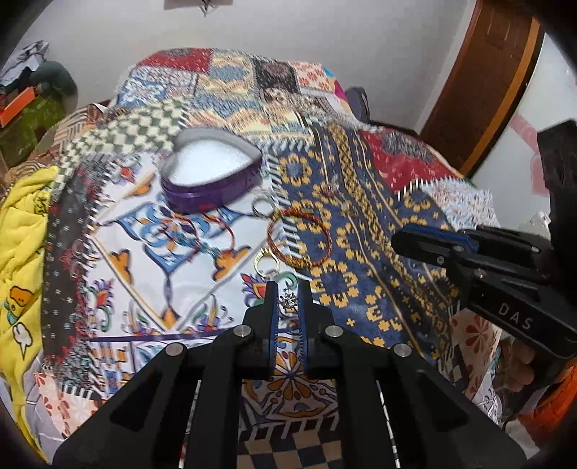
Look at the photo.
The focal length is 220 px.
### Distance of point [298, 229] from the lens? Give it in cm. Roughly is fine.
I'd estimate 20 cm.

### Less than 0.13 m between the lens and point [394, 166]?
No

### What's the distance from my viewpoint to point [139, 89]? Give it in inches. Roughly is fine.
15 in or so.

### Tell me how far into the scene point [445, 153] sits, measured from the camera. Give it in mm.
Maybe 1548 mm.

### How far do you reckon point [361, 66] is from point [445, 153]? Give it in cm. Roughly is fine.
Best guess: 106 cm.

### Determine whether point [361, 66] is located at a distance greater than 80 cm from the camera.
Yes

